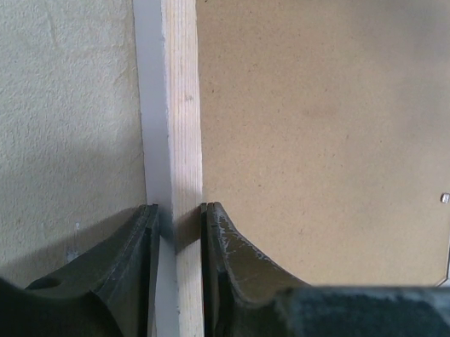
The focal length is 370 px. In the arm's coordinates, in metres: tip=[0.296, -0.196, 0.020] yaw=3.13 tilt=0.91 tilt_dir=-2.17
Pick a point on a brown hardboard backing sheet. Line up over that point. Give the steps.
Brown hardboard backing sheet: at (337, 19)
Spot straight below the gripper: (181, 210)
Offset right in the picture ≈ 0.111 m
Offset up in the picture ≈ 0.093 m
Picture right, in the arm's axes = (cos(yaw), sin(yaw)) = (cos(3.13), sin(3.13)) = (-1.000, 0.012)
Picture up, in the arm's axes = (-sin(yaw), cos(yaw)) = (-0.012, -1.000)
Move = offset right × picture right + offset up × picture up = 0.111 × (-1.000, 0.012) + 0.093 × (-0.012, -1.000) = (-0.112, -0.092) m
New position = tip + move = (0.296, -0.196) + (-0.112, -0.092) = (0.184, -0.288) m
Length of the move = √((-0.112)² + (-0.092)²) = 0.145 m
Lined up before the move (within 0.02 m)? 0.145 ≥ 0.02, so no
